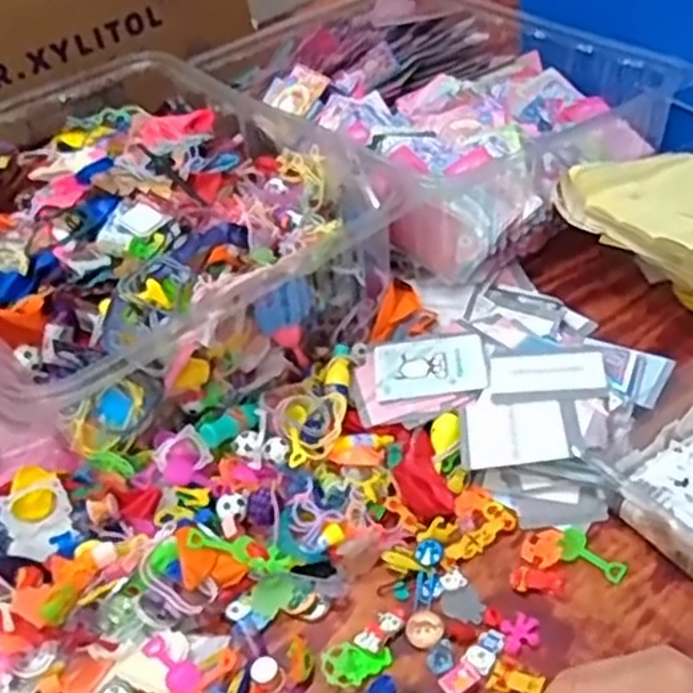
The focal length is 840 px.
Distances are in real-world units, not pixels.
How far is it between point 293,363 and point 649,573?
1.042ft

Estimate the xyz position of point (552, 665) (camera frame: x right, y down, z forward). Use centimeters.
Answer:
(12.7, 19.6, 50.0)

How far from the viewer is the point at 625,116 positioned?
2.828 ft

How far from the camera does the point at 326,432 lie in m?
0.64

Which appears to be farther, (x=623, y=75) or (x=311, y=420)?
(x=623, y=75)

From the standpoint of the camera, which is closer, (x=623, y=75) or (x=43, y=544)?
(x=43, y=544)

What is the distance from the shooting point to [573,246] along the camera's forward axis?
807 mm

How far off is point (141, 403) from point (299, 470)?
0.412ft

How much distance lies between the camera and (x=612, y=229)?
70.0 cm

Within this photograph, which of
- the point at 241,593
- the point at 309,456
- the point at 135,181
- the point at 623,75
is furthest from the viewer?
the point at 623,75

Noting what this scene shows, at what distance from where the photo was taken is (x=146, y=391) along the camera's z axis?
2.036 feet

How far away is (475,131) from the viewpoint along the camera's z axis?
800 millimetres

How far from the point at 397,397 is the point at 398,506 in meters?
0.10

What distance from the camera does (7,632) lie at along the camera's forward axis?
21.19 inches

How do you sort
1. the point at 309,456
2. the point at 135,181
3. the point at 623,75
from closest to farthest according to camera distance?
the point at 309,456 → the point at 135,181 → the point at 623,75

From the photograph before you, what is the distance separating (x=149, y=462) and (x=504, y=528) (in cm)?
26.3

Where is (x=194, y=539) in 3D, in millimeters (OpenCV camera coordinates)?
(-103, 133, 579)

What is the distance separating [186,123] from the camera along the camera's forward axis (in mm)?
844

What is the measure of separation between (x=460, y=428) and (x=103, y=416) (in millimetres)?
264

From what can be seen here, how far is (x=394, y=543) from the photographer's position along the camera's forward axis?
0.58 m

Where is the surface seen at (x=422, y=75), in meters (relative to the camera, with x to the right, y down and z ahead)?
(0.084, -0.297, 0.919)

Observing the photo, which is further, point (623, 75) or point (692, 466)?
point (623, 75)

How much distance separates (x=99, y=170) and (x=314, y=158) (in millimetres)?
186
